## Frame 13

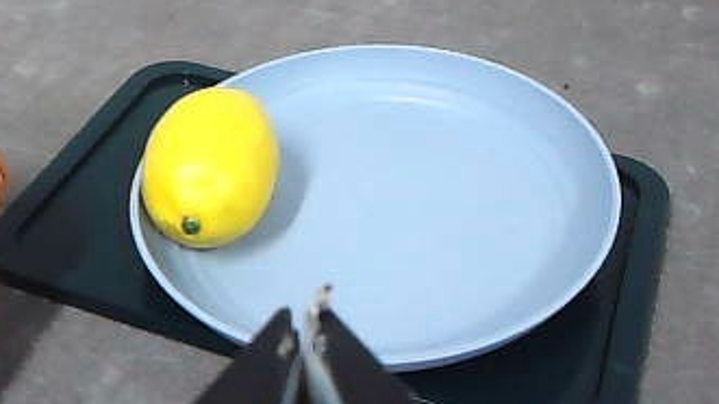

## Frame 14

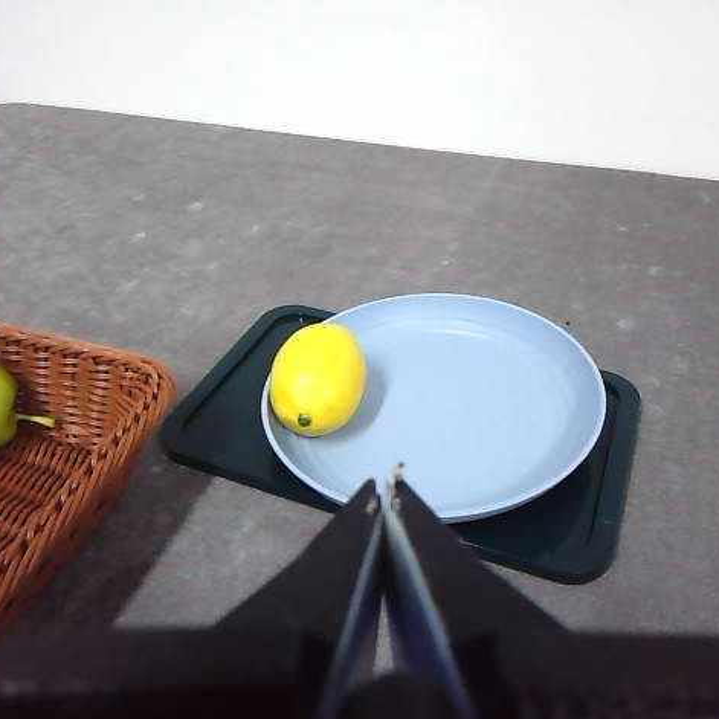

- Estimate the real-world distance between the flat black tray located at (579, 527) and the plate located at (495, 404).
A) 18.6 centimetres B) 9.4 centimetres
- B
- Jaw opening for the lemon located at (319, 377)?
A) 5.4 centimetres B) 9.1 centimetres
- A
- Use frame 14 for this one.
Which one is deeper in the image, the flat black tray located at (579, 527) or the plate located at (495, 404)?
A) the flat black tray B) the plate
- B
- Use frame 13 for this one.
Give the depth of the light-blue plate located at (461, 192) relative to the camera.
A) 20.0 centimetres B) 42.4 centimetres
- B
